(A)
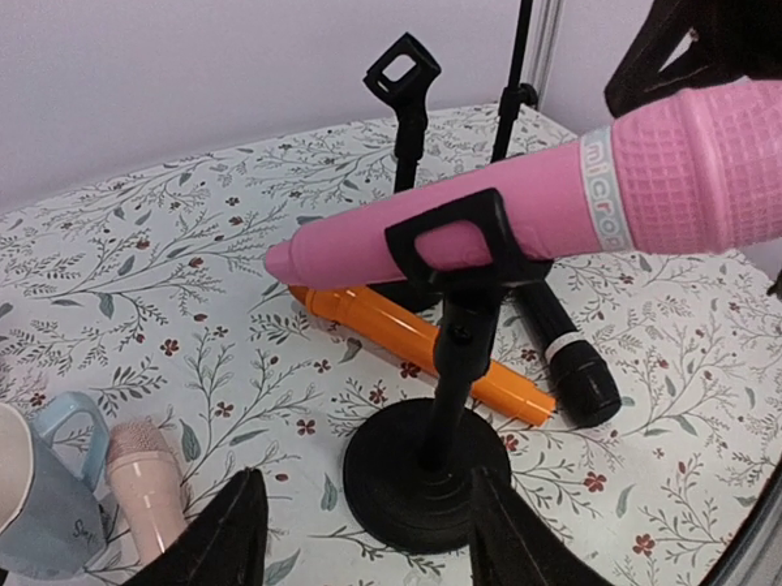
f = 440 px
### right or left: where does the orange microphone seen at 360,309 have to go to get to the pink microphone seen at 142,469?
Left

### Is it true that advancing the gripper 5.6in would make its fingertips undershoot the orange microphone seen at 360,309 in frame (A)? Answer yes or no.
Yes

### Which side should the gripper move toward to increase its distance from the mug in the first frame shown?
Right

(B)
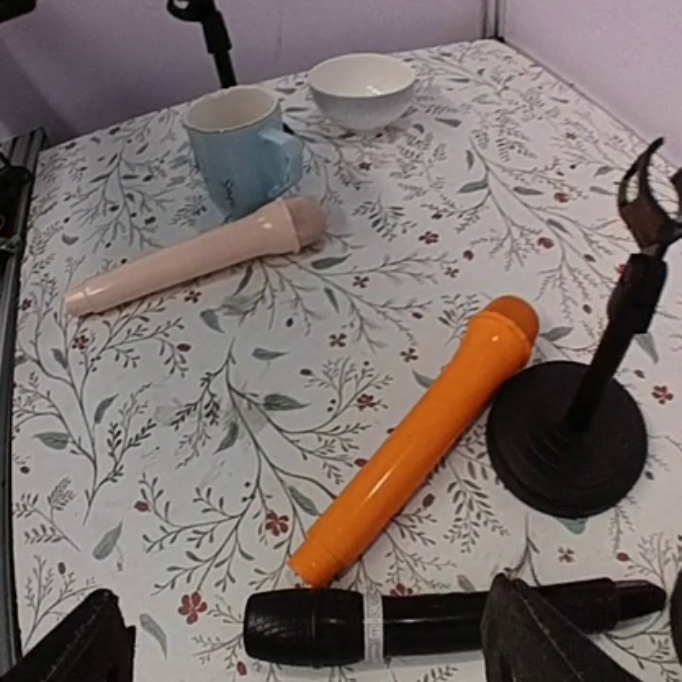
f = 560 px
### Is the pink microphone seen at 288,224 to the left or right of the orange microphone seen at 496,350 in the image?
Left

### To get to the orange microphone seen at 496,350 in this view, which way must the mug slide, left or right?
Right

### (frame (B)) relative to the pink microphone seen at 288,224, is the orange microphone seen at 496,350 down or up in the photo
Down

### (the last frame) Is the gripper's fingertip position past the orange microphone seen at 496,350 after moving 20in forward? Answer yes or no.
Yes

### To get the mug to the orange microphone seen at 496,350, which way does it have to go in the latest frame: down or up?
Down

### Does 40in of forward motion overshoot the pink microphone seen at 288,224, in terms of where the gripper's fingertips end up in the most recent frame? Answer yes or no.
Yes

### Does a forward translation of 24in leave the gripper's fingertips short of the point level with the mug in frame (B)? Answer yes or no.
No

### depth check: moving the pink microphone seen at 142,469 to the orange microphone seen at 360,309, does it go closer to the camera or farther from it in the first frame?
Farther

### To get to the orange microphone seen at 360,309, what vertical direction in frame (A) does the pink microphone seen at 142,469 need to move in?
Up

